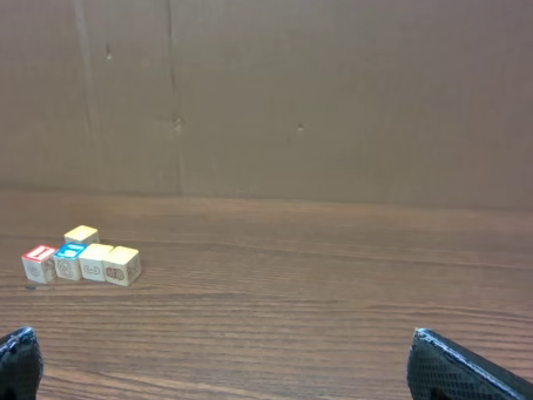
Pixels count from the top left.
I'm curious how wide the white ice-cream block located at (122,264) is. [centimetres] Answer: 3.9 centimetres
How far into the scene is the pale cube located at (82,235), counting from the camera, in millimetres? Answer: 472 millimetres
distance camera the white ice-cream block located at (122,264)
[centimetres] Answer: 41.4 centimetres
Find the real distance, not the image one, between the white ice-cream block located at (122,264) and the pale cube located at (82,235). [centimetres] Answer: 9.1 centimetres
